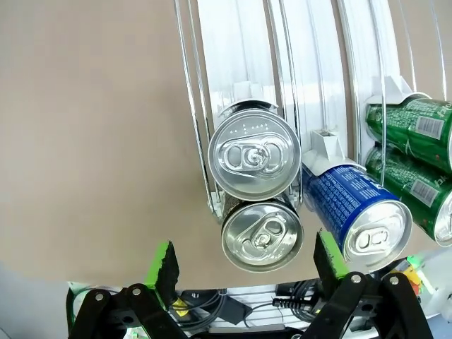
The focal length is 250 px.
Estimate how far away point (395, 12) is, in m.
0.203
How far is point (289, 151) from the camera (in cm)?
13.7
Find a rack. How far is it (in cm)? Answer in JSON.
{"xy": [233, 42], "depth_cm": 22.5}
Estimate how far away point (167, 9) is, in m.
0.219
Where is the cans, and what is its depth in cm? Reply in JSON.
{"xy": [254, 156], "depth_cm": 13.9}
